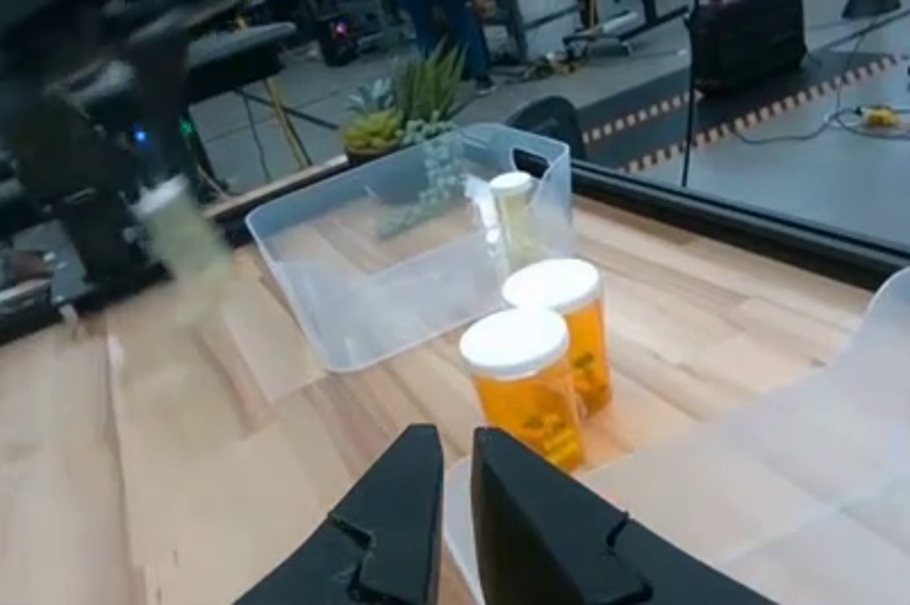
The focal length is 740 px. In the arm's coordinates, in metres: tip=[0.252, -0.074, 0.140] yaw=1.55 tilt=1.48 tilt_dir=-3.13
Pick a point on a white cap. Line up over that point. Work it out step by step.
White cap: at (517, 342)
Where the gripper would land: below the picture
Offset right in the picture ≈ 0.017 m
Offset up in the picture ≈ 0.179 m
Picture right, in the arm's axes = (cos(yaw), sin(yaw)) = (cos(1.55), sin(1.55)) = (0.021, 1.000)
Picture up, in the arm's axes = (-sin(yaw), cos(yaw)) = (-1.000, 0.021)
Move = offset right * picture right + offset up * picture up = 0.017 * (0.021, 1.000) + 0.179 * (-1.000, 0.021) = (-0.179, 0.021) m
New position = tip + move = (0.252, -0.074) + (-0.179, 0.021) = (0.073, -0.053) m
Distance to move = sqrt((-0.179)^2 + 0.021^2) = 0.180 m
Lined up to begin with (within 0.02 m)? 0.180 >= 0.02, so no
